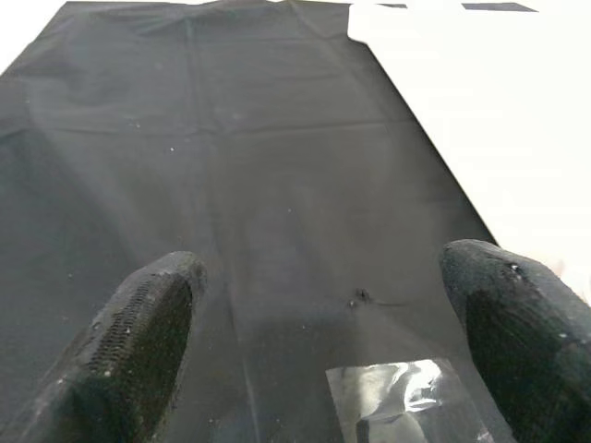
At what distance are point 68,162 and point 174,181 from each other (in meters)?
0.079

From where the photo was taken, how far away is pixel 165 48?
404 mm

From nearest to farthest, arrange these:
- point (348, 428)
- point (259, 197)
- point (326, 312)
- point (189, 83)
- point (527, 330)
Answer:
point (527, 330), point (348, 428), point (326, 312), point (259, 197), point (189, 83)

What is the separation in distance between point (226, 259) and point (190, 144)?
0.121 meters

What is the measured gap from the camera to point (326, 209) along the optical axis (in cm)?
25.4

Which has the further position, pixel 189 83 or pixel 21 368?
pixel 189 83

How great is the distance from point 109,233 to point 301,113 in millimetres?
188

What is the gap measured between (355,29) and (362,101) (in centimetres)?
15.0

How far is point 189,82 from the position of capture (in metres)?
0.360

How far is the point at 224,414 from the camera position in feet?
0.530

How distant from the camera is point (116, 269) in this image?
0.677 feet

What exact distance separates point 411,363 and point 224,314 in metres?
0.095

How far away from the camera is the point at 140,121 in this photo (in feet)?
1.021

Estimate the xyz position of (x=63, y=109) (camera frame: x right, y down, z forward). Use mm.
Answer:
(-199, -94, 317)

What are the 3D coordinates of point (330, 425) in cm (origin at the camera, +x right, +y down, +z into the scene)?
(1.3, 8.8, 16.0)

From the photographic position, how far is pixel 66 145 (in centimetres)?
28.2

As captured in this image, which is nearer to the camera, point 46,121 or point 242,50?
point 46,121

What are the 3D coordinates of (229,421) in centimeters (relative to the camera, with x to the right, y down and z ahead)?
(-3.0, 8.6, 16.0)

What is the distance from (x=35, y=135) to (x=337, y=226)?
24.1 centimetres

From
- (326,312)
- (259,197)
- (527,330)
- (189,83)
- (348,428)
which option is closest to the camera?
(527,330)

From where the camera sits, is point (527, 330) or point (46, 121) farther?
point (46, 121)

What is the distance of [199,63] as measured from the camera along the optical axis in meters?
0.386

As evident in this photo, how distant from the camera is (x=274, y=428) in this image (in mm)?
159
